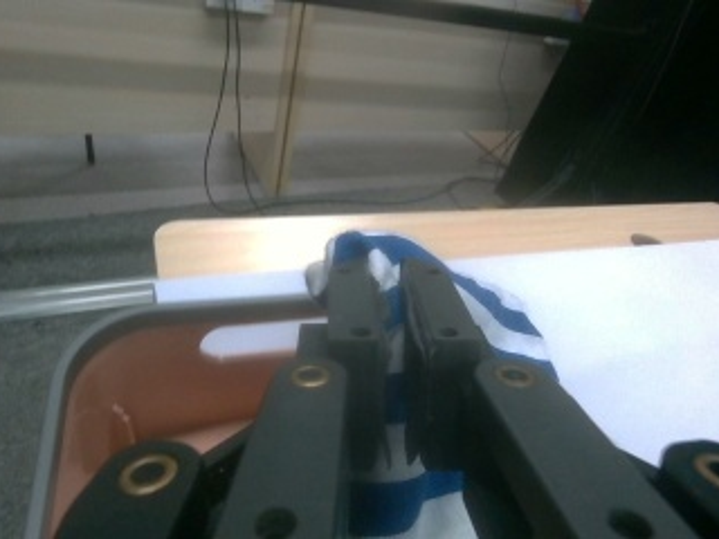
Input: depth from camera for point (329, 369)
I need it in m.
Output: 0.072 m
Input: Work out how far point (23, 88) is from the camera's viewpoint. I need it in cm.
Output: 108.5 cm
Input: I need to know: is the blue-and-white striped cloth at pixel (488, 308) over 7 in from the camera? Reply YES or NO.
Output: NO
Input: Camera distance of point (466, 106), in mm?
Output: 1709 mm
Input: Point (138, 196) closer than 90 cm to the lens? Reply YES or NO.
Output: NO
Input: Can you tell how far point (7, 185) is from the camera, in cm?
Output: 132.4 cm
